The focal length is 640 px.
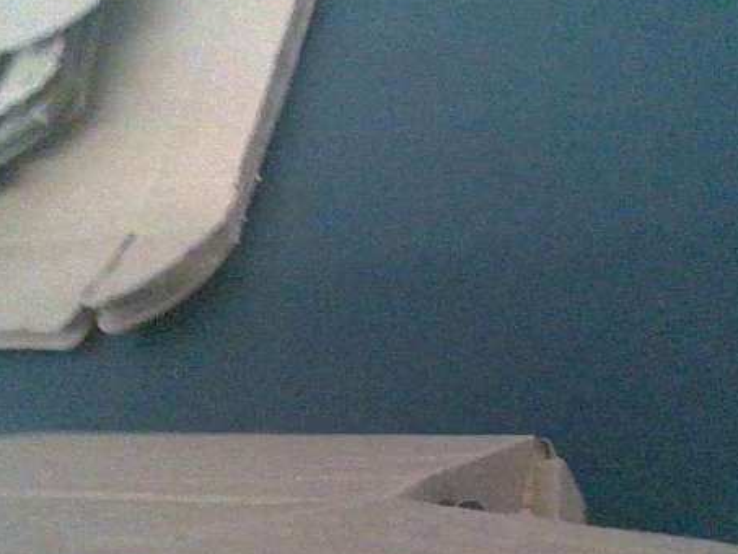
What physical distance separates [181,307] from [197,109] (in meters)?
0.12

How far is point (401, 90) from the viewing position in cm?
31.7

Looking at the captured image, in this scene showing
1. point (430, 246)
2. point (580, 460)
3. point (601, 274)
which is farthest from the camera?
point (430, 246)

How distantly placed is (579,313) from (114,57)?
13.43 inches

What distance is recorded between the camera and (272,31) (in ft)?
1.19

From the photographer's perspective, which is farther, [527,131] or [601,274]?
[527,131]

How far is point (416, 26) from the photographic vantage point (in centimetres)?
33.9

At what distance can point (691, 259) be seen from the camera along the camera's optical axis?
0.706ft

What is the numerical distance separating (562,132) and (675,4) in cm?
8.3

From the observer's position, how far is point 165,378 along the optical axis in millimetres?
277

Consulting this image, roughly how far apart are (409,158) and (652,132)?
0.10m

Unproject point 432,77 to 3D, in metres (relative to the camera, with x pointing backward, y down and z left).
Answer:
(-0.314, -0.096, -0.031)

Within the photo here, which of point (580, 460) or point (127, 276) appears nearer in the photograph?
point (580, 460)

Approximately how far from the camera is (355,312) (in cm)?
25.8

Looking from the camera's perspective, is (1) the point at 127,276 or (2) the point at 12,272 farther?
(2) the point at 12,272

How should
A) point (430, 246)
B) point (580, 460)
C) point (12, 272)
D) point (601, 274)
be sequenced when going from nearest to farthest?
point (580, 460) < point (601, 274) < point (430, 246) < point (12, 272)

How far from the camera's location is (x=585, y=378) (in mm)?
207

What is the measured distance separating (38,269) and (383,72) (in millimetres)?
202

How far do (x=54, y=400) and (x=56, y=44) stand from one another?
198 millimetres

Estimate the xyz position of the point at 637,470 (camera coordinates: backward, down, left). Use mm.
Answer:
(-186, 59, -82)

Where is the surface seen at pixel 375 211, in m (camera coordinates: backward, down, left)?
(-0.282, -0.029, -0.003)

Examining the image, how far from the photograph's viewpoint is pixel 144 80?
392 mm

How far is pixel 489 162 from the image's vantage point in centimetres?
27.3
